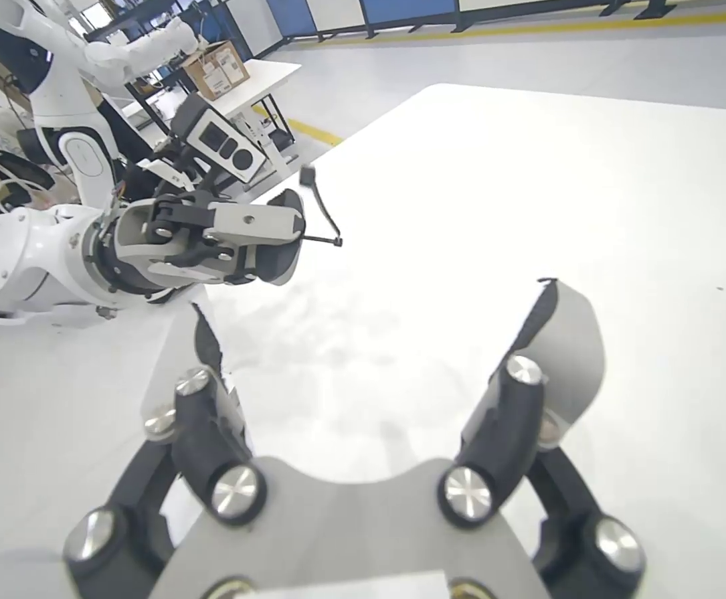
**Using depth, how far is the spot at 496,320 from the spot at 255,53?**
6108 millimetres

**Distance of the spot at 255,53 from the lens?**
4568 millimetres

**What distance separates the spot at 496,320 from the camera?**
268 millimetres

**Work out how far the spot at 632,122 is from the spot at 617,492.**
399 millimetres

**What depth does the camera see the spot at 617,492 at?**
182 millimetres

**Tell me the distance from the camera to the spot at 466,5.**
2503 millimetres

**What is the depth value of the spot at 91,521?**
63 millimetres

